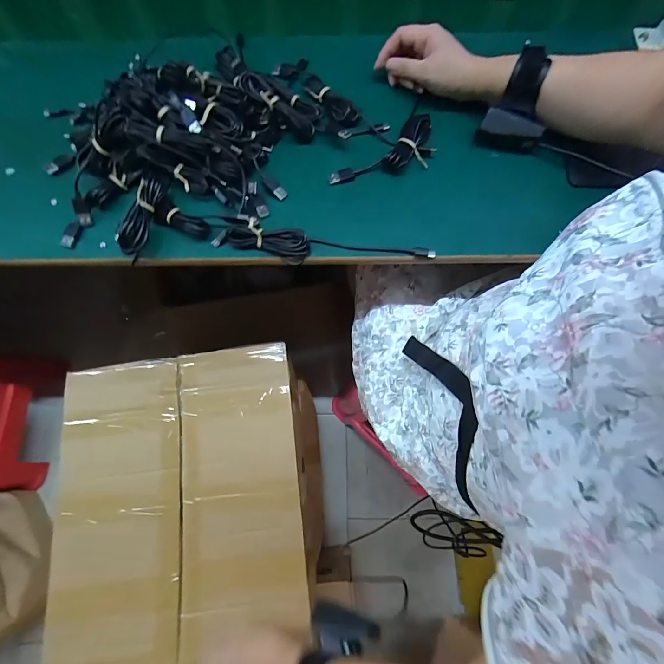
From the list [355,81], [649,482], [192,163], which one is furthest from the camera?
[355,81]

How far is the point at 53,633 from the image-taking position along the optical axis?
0.497 meters

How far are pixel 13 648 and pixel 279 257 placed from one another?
1.270 meters

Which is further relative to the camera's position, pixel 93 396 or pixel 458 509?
pixel 93 396

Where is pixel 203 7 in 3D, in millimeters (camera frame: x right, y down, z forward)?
(-214, -540, 566)

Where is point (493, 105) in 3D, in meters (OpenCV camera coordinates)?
(0.186, -0.261, 0.392)

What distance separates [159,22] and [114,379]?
632mm

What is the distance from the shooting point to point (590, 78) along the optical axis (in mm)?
354

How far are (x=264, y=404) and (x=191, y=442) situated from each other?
0.452 ft

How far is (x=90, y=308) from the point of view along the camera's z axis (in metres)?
1.071

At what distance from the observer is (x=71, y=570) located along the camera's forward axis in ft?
1.725

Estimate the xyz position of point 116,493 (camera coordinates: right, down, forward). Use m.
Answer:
(-0.350, 0.262, 0.552)

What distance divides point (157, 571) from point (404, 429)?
17.93 inches

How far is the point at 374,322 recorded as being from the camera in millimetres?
489

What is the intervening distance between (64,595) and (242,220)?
2.038 ft

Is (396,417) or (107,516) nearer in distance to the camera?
(396,417)

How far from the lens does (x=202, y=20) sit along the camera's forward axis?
591mm

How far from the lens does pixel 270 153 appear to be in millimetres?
424

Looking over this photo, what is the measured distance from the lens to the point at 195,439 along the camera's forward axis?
581 mm

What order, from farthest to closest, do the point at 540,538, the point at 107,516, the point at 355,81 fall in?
the point at 107,516, the point at 355,81, the point at 540,538

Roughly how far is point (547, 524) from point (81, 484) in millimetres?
655

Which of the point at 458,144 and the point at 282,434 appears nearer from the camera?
the point at 458,144

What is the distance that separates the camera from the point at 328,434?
1041mm
